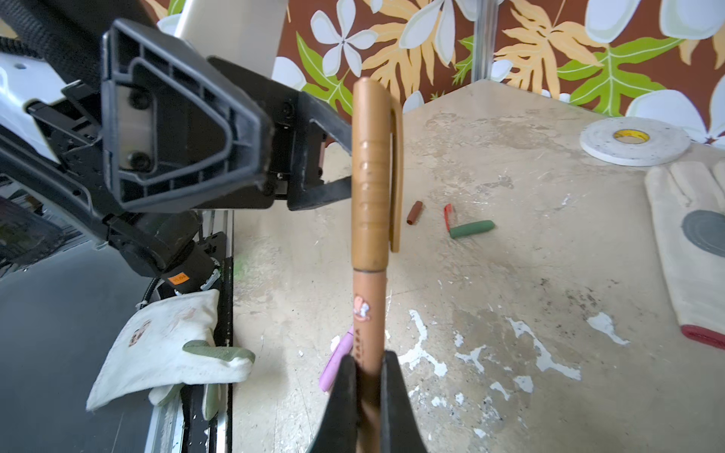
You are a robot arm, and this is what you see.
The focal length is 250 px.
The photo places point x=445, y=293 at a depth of 30.5 cm.
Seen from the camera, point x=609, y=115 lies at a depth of 48.7 cm.
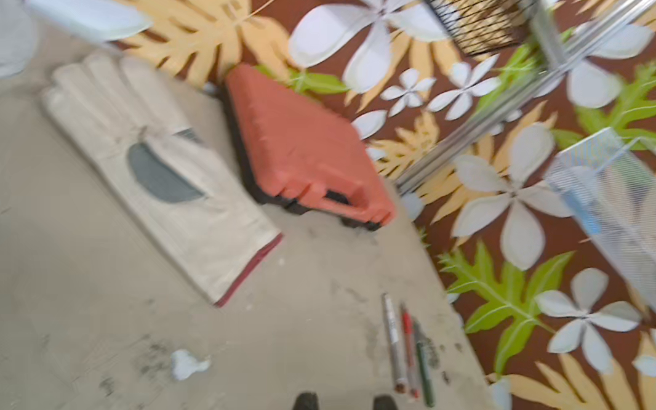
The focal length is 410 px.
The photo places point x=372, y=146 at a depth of 80.9 cm.
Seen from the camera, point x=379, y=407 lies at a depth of 9.0 cm.
